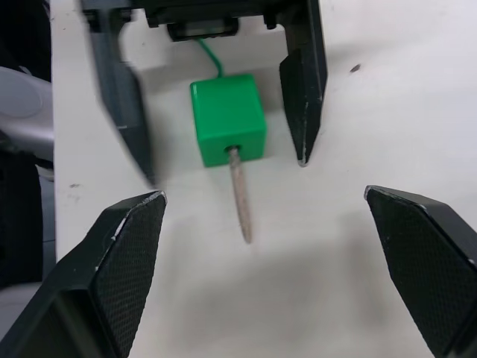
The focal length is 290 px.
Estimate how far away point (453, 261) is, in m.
0.062
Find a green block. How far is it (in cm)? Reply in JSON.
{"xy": [229, 115], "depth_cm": 11.8}
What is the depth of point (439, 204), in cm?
7.4
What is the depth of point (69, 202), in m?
0.129
